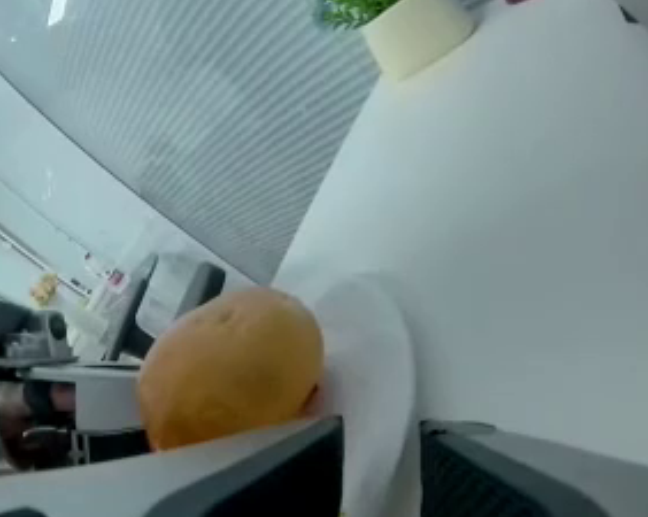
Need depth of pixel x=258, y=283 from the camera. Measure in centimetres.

Pixel x=258, y=283 sits about 143.5 centimetres away.

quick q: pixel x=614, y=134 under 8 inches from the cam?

Yep.

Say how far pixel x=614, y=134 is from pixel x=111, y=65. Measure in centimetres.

I get 97.6 centimetres.

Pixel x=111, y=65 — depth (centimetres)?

Depth: 72.4 centimetres.

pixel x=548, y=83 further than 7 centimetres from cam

Yep.

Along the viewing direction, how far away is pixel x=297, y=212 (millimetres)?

It's about 950 millimetres away.

